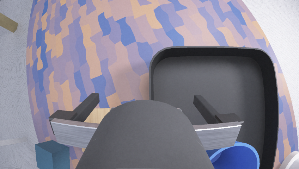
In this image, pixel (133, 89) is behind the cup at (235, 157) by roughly 2.9 inches.
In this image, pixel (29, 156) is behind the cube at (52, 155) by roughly 30.2 inches.
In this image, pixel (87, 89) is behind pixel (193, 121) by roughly 1.2 inches.
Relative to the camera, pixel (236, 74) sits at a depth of 7.6 inches.
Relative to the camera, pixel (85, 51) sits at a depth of 9.2 inches.
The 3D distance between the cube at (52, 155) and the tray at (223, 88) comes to 11.6 inches.
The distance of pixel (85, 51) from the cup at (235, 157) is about 11.6 inches.
